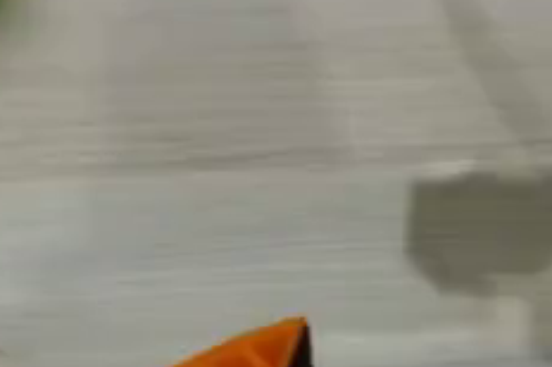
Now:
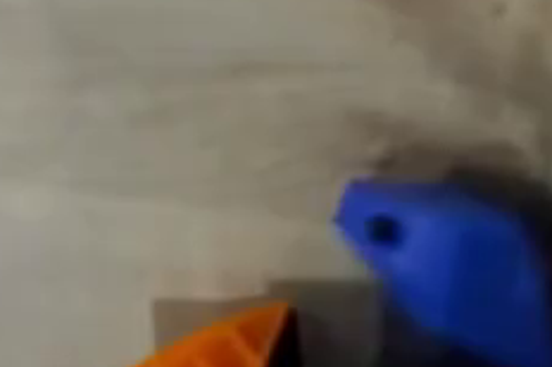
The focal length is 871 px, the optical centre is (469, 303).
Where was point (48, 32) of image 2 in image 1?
out of view
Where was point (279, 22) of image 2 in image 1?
out of view
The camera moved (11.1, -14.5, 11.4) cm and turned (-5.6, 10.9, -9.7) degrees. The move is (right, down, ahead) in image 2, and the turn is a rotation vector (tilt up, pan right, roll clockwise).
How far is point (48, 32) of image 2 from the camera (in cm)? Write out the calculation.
In image 1: out of view, so can't triangulate
Depth ≈ 18.1 cm
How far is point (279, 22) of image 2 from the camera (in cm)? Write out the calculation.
In image 1: out of view, so can't triangulate
Depth ≈ 18.2 cm
